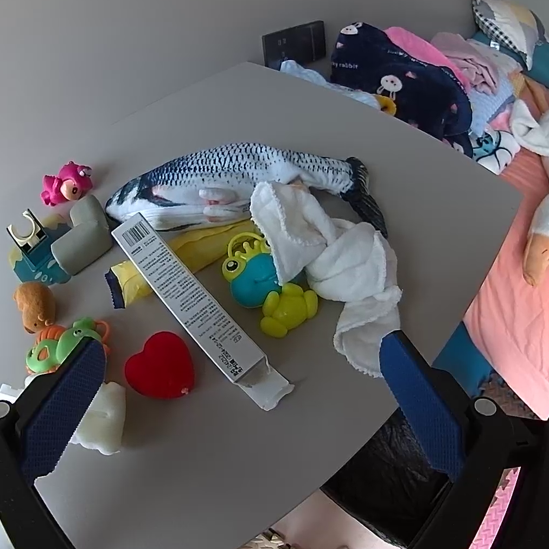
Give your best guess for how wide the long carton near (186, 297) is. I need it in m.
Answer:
Roughly 0.028 m
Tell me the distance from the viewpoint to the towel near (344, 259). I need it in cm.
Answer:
Roughly 21.1 cm
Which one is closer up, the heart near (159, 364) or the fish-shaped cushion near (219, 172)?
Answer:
The heart
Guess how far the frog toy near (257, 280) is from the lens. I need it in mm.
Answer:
Roughly 229 mm
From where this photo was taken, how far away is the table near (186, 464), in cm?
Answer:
Roughly 18.0 cm
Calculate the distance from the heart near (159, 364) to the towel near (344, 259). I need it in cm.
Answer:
Roughly 14.0 cm
